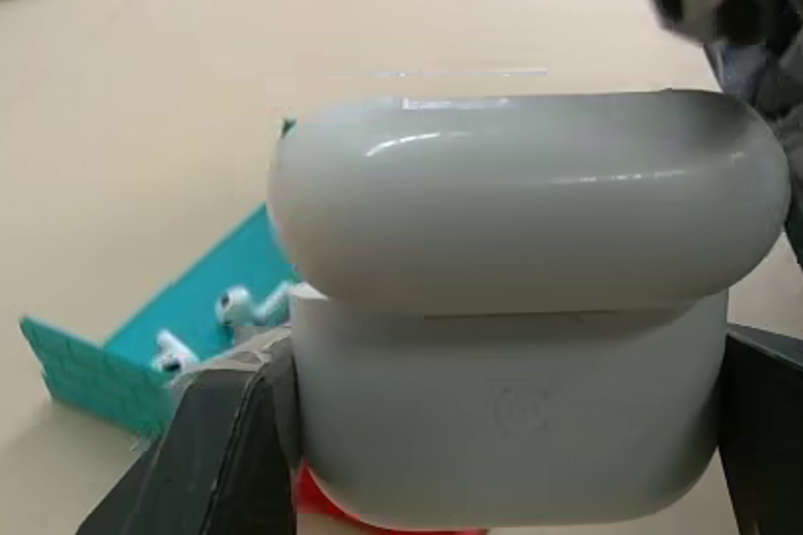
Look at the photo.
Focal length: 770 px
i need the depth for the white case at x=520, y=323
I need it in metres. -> about 0.083 metres
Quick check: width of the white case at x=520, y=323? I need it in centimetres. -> about 4.9 centimetres
